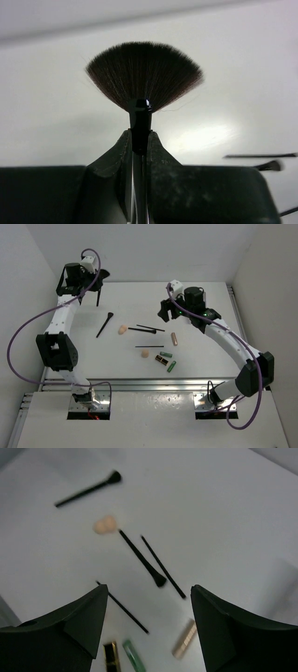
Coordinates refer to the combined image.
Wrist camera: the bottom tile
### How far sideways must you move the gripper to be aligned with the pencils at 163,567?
Right 2.9 centimeters.

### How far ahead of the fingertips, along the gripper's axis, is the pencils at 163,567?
17.8 centimeters.

